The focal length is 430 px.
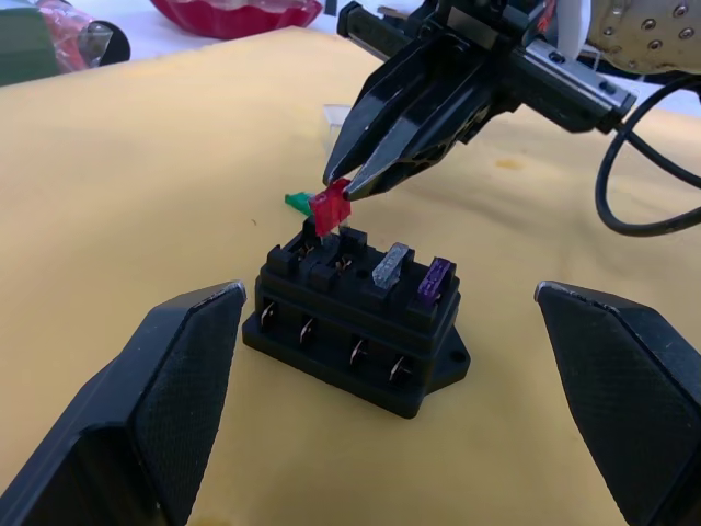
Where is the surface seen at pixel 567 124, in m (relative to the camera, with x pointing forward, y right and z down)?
(0.160, 0.083, -0.051)

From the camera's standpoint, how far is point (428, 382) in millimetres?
139

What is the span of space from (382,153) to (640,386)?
0.101 meters

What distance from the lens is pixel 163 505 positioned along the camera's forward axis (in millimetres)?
64

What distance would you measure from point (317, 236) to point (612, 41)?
182 mm

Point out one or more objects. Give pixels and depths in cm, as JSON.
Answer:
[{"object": "green fuse", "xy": [298, 202], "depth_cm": 22.5}, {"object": "purple fuse", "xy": [435, 278], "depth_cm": 13.3}, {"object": "red fuse", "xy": [328, 206], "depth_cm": 14.2}, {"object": "pale fuse", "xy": [391, 265], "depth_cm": 13.7}, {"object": "fuse box", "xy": [358, 323], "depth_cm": 13.7}]

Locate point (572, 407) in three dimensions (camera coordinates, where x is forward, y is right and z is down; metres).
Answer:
(0.088, 0.046, 0.030)

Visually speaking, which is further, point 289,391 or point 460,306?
point 460,306

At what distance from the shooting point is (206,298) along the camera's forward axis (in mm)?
84

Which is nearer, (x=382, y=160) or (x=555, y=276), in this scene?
(x=382, y=160)

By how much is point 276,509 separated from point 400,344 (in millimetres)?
56

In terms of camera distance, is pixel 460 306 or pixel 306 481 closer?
pixel 306 481

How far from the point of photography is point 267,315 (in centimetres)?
14.9

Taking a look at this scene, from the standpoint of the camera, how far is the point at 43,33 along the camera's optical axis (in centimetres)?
34.5

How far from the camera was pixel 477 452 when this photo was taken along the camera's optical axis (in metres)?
0.127

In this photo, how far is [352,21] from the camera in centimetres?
18.7

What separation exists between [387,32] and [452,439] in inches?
6.30

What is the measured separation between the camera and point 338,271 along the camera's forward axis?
0.145m
